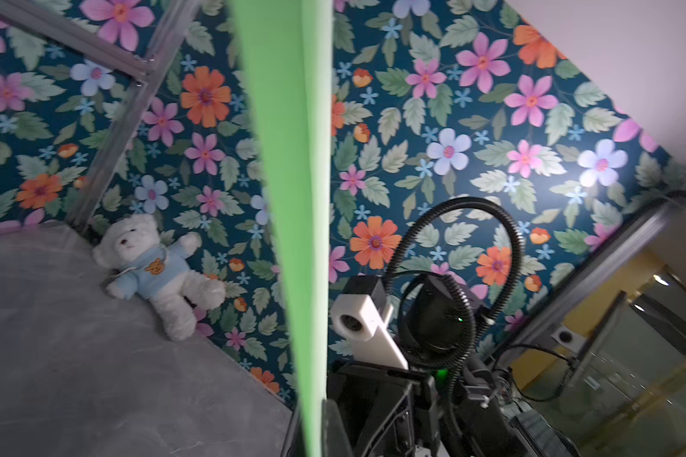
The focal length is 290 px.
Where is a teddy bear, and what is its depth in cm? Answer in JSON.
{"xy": [155, 274], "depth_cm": 67.8}
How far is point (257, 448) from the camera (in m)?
0.61
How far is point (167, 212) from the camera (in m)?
0.75
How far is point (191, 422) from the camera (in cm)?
56.1
